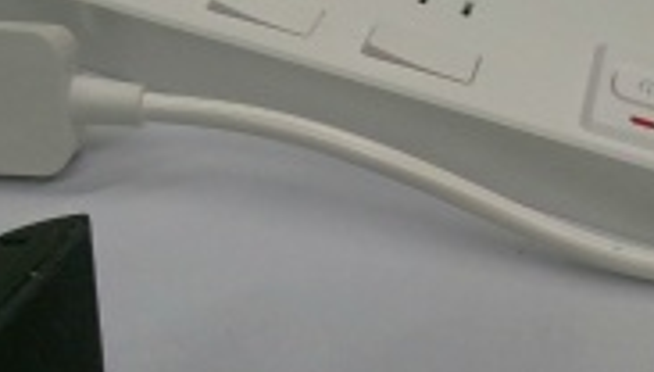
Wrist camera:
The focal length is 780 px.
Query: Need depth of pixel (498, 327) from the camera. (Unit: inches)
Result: Roughly 7.0 inches.
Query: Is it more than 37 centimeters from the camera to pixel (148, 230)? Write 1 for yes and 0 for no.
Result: 0
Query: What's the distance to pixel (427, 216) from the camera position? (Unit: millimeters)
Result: Looks like 200 millimeters.
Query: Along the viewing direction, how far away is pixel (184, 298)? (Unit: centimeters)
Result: Depth: 17.6 centimeters.
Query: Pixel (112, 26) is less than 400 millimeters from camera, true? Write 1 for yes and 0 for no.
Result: 1
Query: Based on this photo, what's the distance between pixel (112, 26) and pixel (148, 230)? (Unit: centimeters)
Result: The distance is about 6.3 centimeters.
